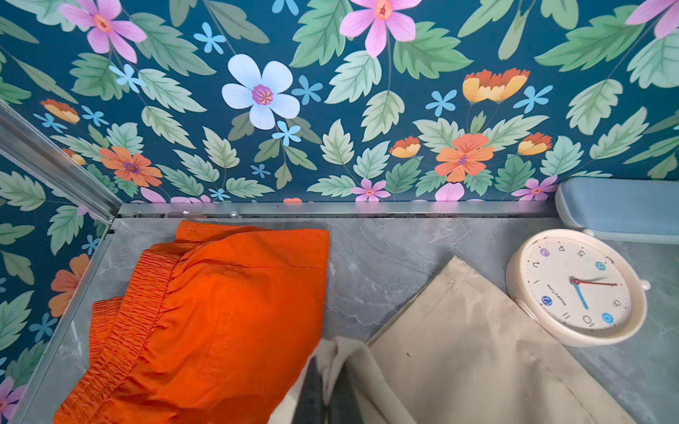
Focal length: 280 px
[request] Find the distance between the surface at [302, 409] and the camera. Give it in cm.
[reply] 6.8 cm.
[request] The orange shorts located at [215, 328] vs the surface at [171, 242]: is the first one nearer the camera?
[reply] yes
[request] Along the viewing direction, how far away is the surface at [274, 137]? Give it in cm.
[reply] It's 36.1 cm away.
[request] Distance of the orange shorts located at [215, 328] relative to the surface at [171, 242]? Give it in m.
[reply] Roughly 0.171 m.
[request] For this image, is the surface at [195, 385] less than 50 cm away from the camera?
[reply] yes
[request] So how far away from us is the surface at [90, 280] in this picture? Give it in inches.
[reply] Estimated at 16.1 in.
